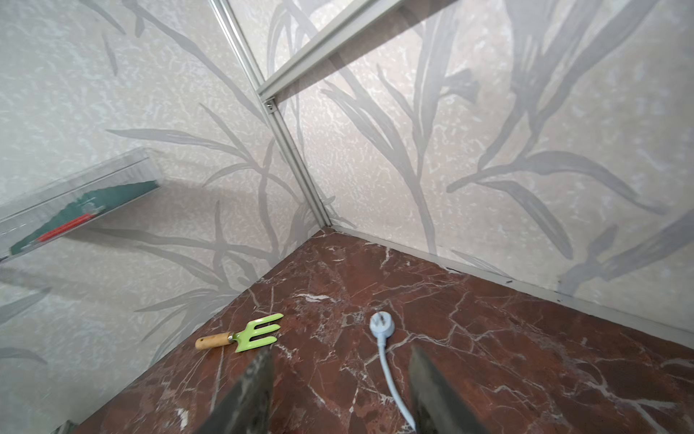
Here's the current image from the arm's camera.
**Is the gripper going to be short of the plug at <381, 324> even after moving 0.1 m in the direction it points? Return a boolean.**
True

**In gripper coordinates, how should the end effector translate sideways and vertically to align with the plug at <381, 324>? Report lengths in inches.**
Right by 2.6 in, then down by 8.8 in

